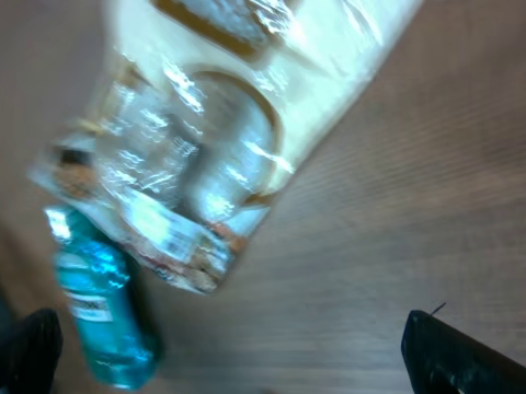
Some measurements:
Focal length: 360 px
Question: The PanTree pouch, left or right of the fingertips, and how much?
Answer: Just about 0.2 cm right.

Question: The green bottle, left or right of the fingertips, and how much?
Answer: Just about 11.3 cm left.

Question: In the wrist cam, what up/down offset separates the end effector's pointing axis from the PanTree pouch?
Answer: A correction of 5.0 cm up.

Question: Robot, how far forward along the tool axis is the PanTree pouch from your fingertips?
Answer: That'd be 12.7 cm.

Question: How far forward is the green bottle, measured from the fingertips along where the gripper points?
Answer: About 16.1 cm, forward only.

